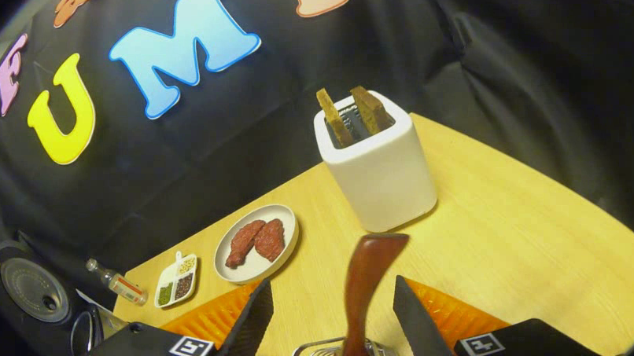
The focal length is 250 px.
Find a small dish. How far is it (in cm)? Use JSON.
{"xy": [177, 278], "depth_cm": 47.5}
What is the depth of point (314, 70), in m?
0.582
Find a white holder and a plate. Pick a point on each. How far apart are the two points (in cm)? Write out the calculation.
White holder: pixel (380, 172), depth: about 28.5 cm
Plate: pixel (257, 269), depth: about 40.7 cm
Gap across the image: about 26.5 cm
Depth gap = 40.7 - 28.5 = 12.2 cm
Distance = sqrt(gap across the image^2 + depth gap^2) = sqrt(26.5^2 + 12.2^2) = 29.2 cm
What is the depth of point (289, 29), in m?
0.523
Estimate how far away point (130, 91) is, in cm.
47.5
